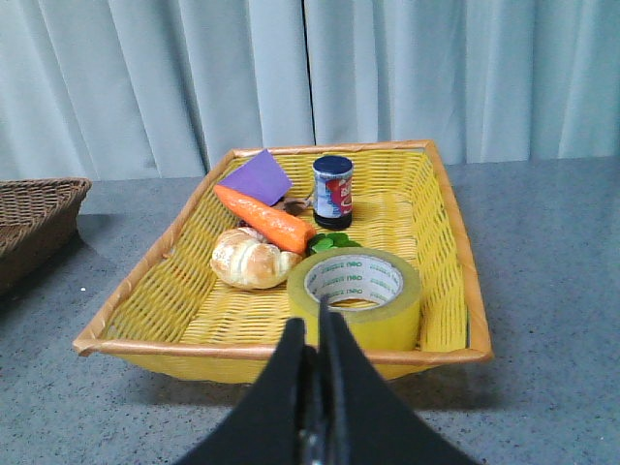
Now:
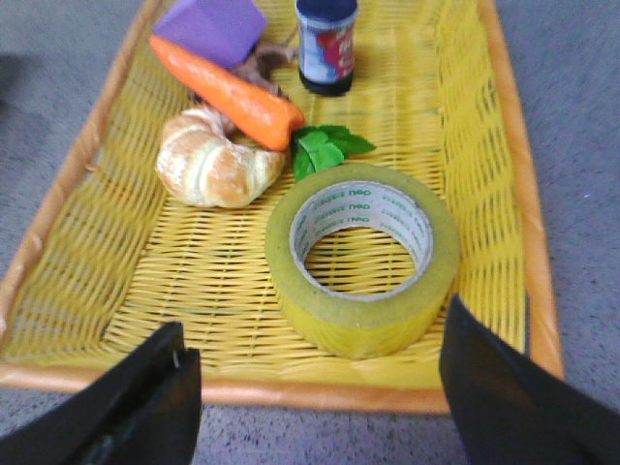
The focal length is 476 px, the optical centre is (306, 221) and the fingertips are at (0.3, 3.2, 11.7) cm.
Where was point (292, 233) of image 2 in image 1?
[306, 279]
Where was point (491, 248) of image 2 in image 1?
[446, 295]
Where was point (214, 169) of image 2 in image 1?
[252, 254]
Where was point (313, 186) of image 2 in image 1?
[322, 257]
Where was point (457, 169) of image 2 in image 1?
[426, 263]
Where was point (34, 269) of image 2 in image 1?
[125, 301]
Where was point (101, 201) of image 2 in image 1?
[169, 277]
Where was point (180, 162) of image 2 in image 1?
[229, 250]
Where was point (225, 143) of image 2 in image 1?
[260, 243]
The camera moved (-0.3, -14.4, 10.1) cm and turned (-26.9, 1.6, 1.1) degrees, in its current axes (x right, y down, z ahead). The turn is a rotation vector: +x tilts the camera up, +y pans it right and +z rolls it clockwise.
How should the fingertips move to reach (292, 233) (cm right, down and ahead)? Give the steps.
In image 1: (306, 279)
Lens distortion: small
With the camera's turn undone = (306, 279) rotated by (26.9, -1.6, -1.1) degrees = (291, 48)
Disparity in y = 48 - 233 = -185 px
Pixels from centre = 48 - 221 = -173 px
Depth = (focal length * move down - pixels from centre * move ahead) / disparity = (476 * (-14.4) - (-173) * 10.1) / (-185) = (-6854.4 - (-1747.3)) / (-185) = -5107.1 / (-185) = 27.6 cm
Right of the camera = (x - centre x) * depth / focal length = (292 - 306) * 27.6 / 476 = -0.8 cm
Down from the camera = (y - centre y) * depth / focal length = (233 - 221) * 27.6 / 476 = 0.7 cm
From the fingertips = (right, down, depth) - fingertips = (-0.8, 0.7, 27.6) - (0.3, 3.2, 11.7) = (-1.1, -2.5, 15.9) cm
Between the fingers? no
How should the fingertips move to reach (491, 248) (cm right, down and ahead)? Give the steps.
In image 1: (446, 295)
Lens distortion: small
With the camera's turn undone = (446, 295) rotated by (26.9, -1.6, -1.1) degrees = (436, 63)
Disparity in y = 63 - 248 = -185 px
Pixels from centre = 63 - 221 = -158 px
Depth = (focal length * move down - pixels from centre * move ahead) / disparity = (476 * (-14.4) - (-158) * 10.1) / (-185) = (-6854.4 - (-1595.8)) / (-185) = -5258.6 / (-185) = 28.4 cm
Right of the camera = (x - centre x) * depth / focal length = (491 - 306) * 28.4 / 476 = 11.0 cm
Down from the camera = (y - centre y) * depth / focal length = (248 - 221) * 28.4 / 476 = 1.6 cm
From the fingertips = (right, down, depth) - fingertips = (11.0, 1.6, 28.4) - (0.3, 3.2, 11.7) = (10.7, -1.6, 16.7) cm
Between the fingers? no
